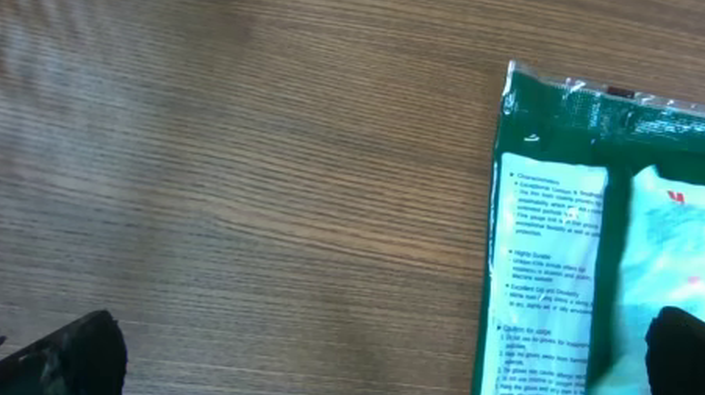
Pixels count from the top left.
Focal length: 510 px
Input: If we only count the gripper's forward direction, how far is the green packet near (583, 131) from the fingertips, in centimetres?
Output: 15.6cm.
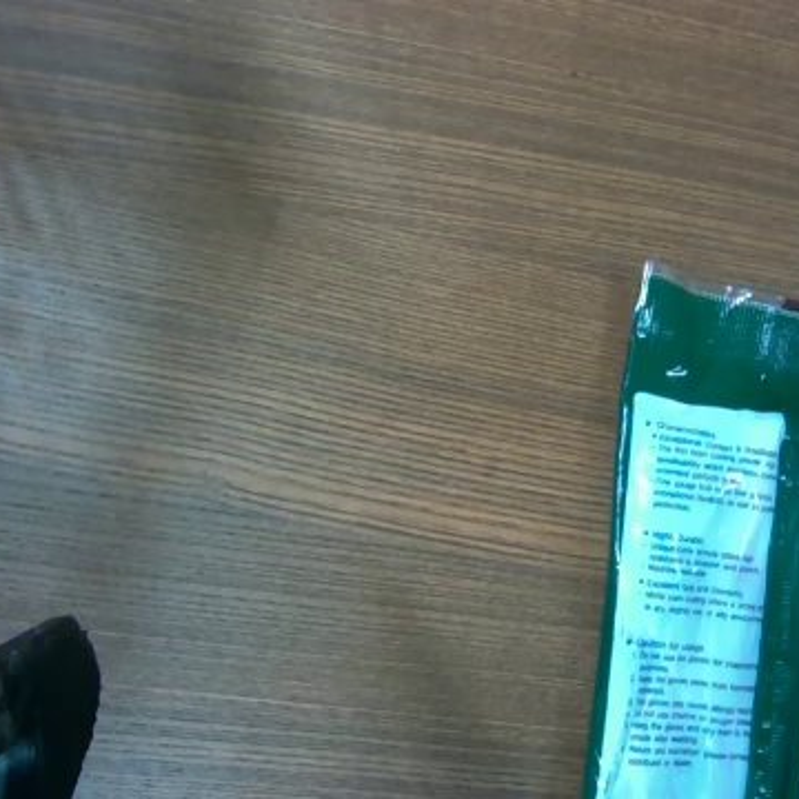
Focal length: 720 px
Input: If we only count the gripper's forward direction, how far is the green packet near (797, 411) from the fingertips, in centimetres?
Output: 14.6cm.
